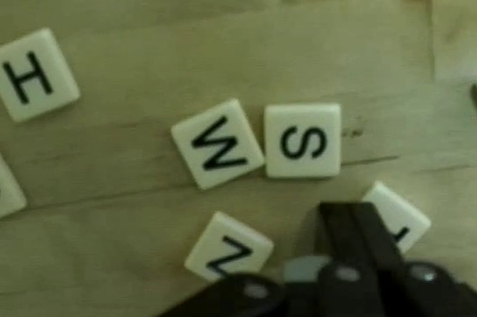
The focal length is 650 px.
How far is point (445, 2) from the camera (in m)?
0.15
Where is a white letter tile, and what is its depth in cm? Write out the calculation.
Location: (403, 215)
Opposite edges: (369, 188), (419, 238)
Span in pixels = √((419 − 369)² + (238 − 188)²) = 71 px
Real span ≈ 2.0 cm
Depth = focal length × real span ÷ span in pixels = 650 × 2.0 ÷ 71 = 18.3 cm
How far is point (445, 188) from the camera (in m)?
0.17
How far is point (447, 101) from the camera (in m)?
0.16
